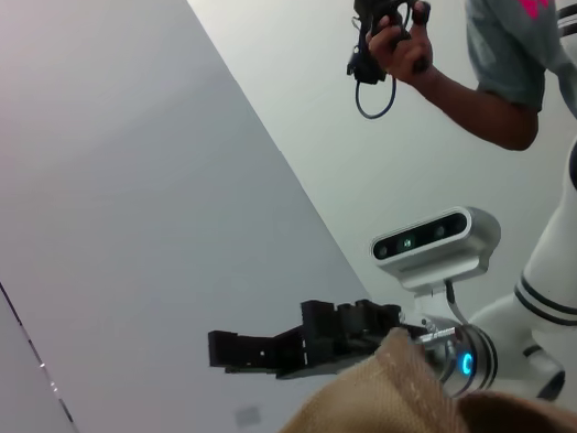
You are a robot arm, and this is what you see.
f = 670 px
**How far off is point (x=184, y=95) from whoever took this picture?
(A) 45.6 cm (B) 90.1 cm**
(B)

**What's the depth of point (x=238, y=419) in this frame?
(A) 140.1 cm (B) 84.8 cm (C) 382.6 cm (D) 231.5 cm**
(B)

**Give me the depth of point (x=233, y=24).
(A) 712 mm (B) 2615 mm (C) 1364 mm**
(B)

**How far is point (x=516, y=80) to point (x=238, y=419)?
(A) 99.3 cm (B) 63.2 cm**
(B)

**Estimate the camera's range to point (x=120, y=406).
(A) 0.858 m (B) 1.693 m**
(A)

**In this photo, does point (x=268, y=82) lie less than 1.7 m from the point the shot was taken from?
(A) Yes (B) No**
(B)

